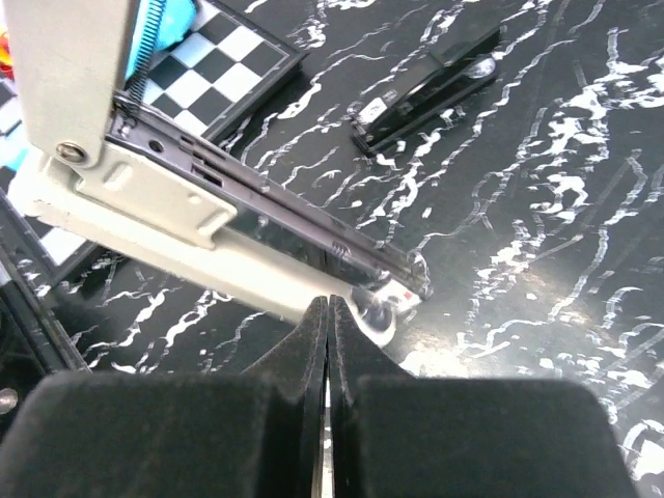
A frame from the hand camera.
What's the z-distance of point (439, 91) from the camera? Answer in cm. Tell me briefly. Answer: Maybe 35.2 centimeters.
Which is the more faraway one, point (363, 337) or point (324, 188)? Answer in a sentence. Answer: Point (324, 188), it's more distant.
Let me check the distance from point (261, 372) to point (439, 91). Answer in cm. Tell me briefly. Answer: ~33.5 centimeters
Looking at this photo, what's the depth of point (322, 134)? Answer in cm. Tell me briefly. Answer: Looks like 38.1 centimeters.
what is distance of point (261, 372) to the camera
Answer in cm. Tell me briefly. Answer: Approximately 8.0 centimeters.
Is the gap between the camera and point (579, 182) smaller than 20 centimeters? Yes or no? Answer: No.
